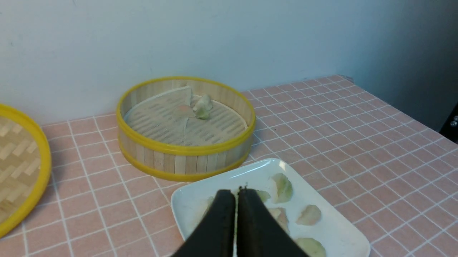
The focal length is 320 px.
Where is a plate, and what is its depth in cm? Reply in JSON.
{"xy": [342, 239], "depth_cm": 47.7}
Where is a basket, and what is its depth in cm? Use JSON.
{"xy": [188, 158], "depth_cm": 51.5}
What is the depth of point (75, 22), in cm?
54.7
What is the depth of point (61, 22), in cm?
53.6
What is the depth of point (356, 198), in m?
0.570
